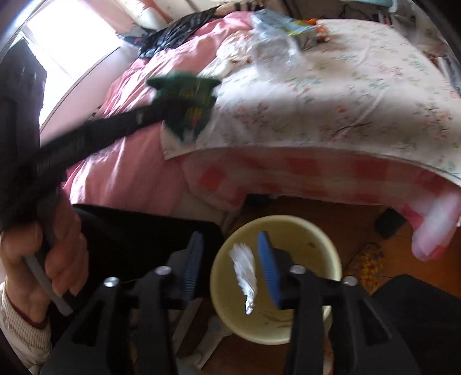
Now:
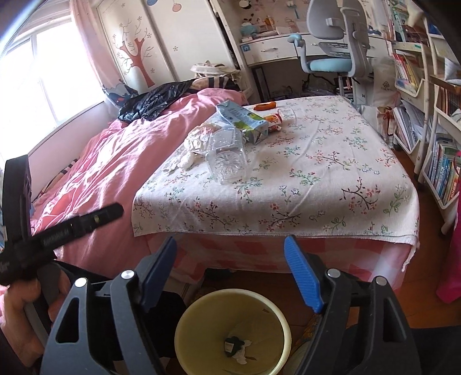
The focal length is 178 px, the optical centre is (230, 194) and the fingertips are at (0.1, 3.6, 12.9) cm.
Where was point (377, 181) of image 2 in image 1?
[448, 107]
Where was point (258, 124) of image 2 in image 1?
[305, 29]
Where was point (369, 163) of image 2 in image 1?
[436, 88]
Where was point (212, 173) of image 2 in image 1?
[256, 75]
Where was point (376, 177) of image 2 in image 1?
[446, 102]
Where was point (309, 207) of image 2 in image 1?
[380, 115]
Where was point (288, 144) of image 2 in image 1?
[342, 52]
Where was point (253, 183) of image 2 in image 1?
[311, 81]
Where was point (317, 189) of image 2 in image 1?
[389, 95]
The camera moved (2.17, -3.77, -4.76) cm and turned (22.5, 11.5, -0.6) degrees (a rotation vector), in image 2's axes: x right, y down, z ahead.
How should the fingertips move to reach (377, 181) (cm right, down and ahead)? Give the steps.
Same point in image 1: (448, 107)
Lens distortion: too large to triangulate
Estimated depth ≈ 16.7 cm
Right of the camera ≈ 18.7 cm
Down from the camera ≈ -1.6 cm
Offset = (right, down, depth) - fingertips = (18.7, -1.6, 16.7) - (0.1, 3.6, 12.9) = (18.6, -5.2, 3.8) cm
Between the fingers? no
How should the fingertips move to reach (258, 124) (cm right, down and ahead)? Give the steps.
Same point in image 1: (305, 29)
Lens distortion: too large to triangulate
Estimated depth ≈ 32.4 cm
Right of the camera ≈ 5.5 cm
Down from the camera ≈ -13.5 cm
Offset = (right, down, depth) - fingertips = (5.5, -13.5, 32.4) - (0.1, 3.6, 12.9) = (5.4, -17.1, 19.5) cm
Between the fingers? no
